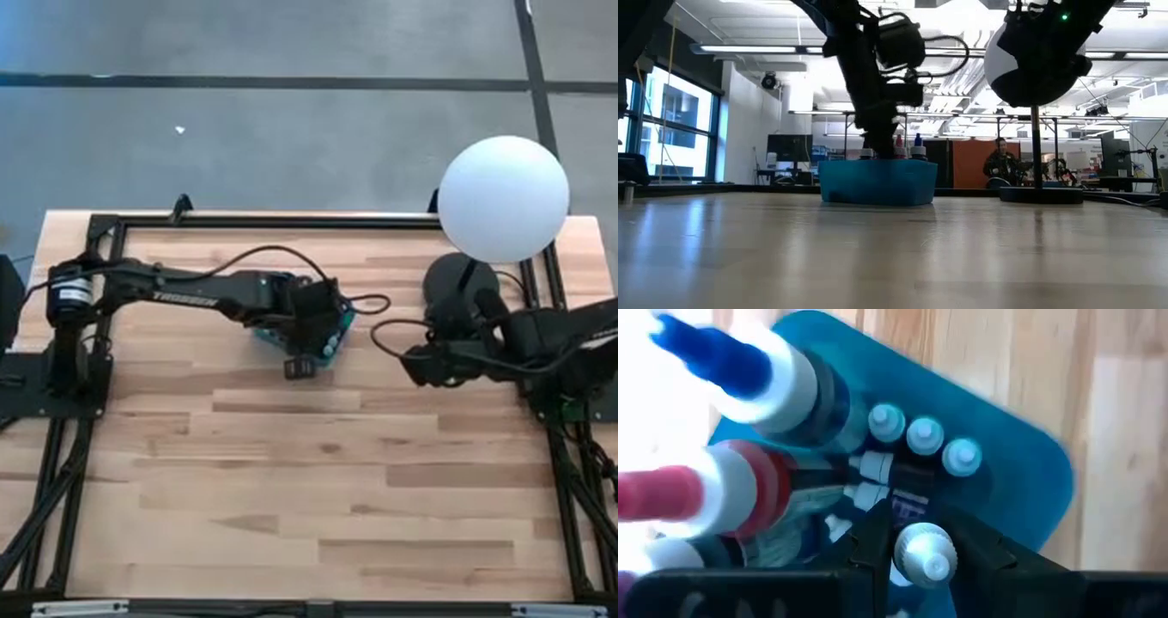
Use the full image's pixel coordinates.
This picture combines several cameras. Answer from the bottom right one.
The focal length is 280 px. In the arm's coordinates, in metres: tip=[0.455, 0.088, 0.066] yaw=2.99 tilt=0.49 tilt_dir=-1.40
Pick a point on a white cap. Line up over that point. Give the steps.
White cap: pixel (920, 540)
Where the gripper would land: (920, 514)
Gap right in the picture ≈ 0.003 m
Gap up in the picture ≈ -0.005 m
Picture right, in the arm's axes = (cos(yaw), sin(yaw)) = (cos(2.99), sin(2.99)) = (-0.989, 0.151)
Picture up, in the arm's axes = (-sin(yaw), cos(yaw)) = (-0.151, -0.989)
Move = gap right × picture right + gap up × picture up = 0.003 × (-0.989, 0.151) + (-0.005) × (-0.151, -0.989) = (-0.002, 0.005) m
Target = tip + move = (0.455, 0.088) + (-0.002, 0.005) = (0.453, 0.093) m
Length of the move = √((-0.002)² + 0.005²) = 0.005 m
Already lined up (within 0.02 m)? 0.005 < 0.02, so yes
